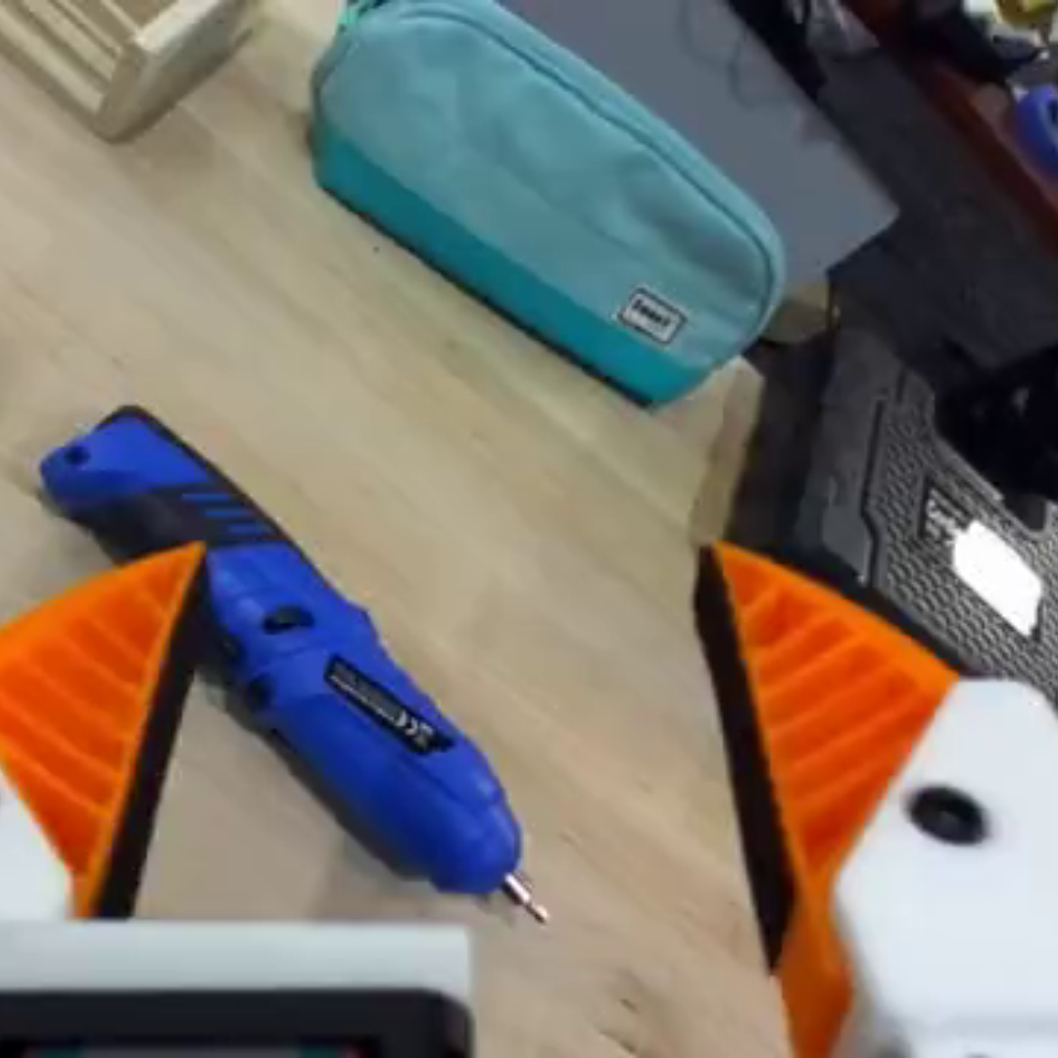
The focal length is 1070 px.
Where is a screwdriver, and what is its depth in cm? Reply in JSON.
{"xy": [286, 692], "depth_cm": 33.9}
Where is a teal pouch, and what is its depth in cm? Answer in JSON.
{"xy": [536, 189], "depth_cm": 46.2}
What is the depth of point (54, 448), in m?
0.365
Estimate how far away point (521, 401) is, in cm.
49.4
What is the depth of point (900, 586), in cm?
49.4
